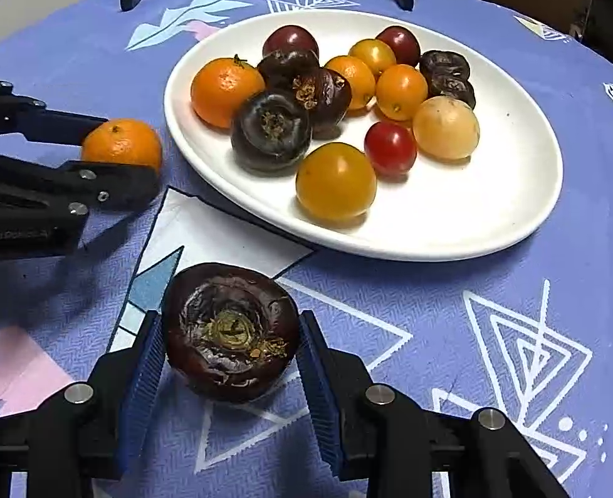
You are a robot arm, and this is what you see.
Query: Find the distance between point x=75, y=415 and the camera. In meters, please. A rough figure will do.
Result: 0.06
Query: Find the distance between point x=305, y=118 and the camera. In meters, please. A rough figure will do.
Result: 0.19
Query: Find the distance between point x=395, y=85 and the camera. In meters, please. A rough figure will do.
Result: 0.22
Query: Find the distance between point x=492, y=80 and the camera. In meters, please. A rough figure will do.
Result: 0.26
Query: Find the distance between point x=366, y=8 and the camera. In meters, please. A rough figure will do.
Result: 0.41
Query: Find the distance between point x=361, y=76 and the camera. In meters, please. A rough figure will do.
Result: 0.22
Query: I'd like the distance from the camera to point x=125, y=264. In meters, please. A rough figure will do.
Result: 0.17
